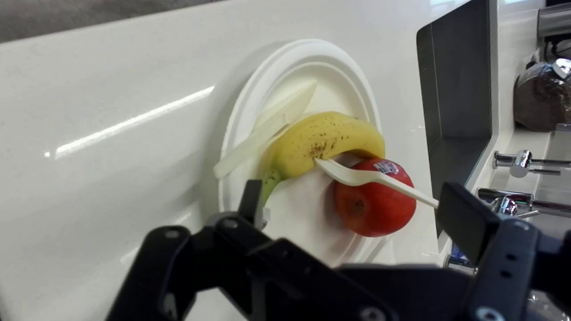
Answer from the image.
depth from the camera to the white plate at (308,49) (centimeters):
27
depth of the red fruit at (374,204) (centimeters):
30
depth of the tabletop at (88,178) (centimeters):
17
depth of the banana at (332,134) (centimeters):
28
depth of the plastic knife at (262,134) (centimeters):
24
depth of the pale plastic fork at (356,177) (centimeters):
28
